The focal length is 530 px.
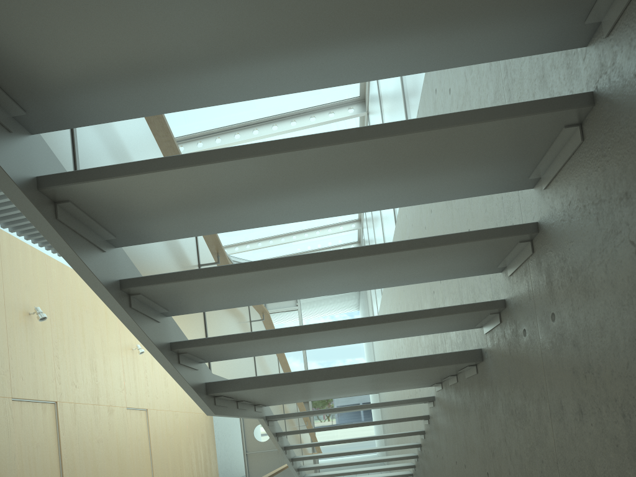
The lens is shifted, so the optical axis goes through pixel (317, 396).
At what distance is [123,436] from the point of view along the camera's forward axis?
908 centimetres

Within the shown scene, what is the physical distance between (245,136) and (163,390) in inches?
213

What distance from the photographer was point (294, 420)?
7162 millimetres

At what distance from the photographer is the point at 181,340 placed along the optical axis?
2581 millimetres

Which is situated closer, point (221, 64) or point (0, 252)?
point (221, 64)

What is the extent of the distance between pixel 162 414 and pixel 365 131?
33.6 feet

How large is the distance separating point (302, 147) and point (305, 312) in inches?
535

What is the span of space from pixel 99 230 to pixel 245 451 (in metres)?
13.2

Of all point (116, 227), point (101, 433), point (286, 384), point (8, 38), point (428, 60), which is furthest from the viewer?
point (101, 433)

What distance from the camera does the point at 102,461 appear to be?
8230mm

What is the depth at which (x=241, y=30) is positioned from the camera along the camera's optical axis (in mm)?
1186

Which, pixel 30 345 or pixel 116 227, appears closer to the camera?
pixel 116 227

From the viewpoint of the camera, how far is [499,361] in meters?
2.51

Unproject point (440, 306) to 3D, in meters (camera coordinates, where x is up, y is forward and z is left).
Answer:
(0.66, 3.85, -0.89)

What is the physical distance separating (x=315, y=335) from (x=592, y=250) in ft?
4.09

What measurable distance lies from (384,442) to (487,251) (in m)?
12.6

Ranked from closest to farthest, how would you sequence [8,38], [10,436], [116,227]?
[8,38] < [116,227] < [10,436]

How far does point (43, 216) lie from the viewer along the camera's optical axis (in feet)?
4.87

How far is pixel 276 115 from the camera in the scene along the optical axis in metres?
8.07

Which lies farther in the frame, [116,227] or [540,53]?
[116,227]

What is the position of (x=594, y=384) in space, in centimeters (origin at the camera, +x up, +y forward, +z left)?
(3, 156, -82)

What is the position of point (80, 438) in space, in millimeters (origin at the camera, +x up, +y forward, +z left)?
(-605, 7645, 3442)

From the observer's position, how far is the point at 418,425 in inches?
239
